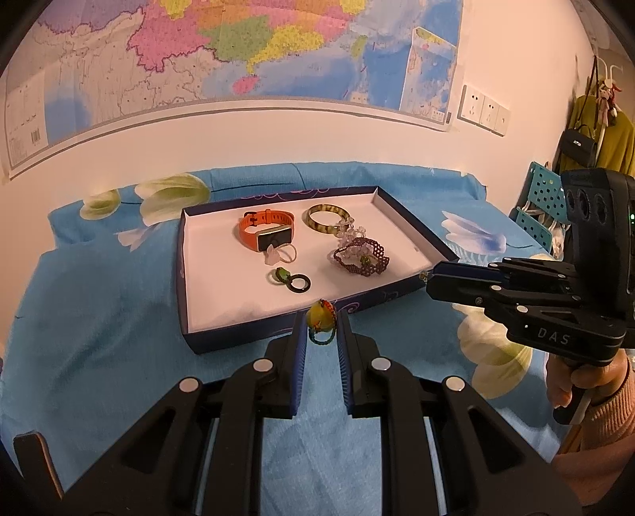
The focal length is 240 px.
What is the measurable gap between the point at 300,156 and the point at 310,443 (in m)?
0.39

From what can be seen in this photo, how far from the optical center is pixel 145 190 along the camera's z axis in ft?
0.96

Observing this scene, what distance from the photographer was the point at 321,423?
14.3cm

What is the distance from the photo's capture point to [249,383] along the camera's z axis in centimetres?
6.9

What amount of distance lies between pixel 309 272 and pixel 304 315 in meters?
0.14

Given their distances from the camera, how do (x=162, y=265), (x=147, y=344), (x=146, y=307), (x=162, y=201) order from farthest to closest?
(x=162, y=201) → (x=162, y=265) → (x=146, y=307) → (x=147, y=344)

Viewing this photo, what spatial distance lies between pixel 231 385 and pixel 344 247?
0.22m

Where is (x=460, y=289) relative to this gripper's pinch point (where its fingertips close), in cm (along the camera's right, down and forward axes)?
(9.1, -1.3, 0.7)

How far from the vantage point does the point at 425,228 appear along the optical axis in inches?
11.99

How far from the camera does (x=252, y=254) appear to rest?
262mm

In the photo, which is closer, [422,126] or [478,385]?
[478,385]

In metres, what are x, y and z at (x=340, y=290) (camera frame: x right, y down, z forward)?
(0.021, 0.035, 0.241)

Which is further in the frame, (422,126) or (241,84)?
(422,126)

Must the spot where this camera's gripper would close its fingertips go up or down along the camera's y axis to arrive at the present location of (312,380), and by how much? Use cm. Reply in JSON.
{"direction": "down", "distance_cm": 6.0}

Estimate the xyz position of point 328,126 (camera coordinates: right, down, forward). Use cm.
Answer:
(1.5, -21.3, 36.4)

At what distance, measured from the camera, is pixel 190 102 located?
10.19 inches

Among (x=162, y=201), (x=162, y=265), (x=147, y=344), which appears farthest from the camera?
(x=162, y=201)

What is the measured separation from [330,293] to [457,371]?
0.480 ft

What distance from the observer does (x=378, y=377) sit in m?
0.07

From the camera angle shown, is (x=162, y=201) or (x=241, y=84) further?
(x=162, y=201)

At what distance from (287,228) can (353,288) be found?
0.10 m

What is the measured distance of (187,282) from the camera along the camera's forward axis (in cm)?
21.9

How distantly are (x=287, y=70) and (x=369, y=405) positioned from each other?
0.39 m

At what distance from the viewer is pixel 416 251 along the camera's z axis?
0.31 meters

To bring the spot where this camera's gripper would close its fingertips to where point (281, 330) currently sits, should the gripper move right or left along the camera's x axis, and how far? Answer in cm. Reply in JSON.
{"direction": "left", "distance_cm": 3.1}

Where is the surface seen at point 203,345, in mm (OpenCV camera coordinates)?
(-89, 68, 163)

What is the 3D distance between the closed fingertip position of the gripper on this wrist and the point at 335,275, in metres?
0.13
